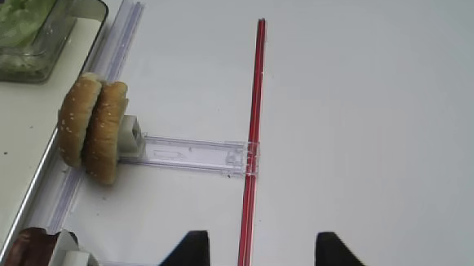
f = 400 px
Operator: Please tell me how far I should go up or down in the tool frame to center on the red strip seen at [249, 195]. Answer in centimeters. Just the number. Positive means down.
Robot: 10.4
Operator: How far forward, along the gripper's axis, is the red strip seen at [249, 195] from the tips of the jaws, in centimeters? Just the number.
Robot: 22.3
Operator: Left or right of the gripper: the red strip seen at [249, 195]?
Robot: left
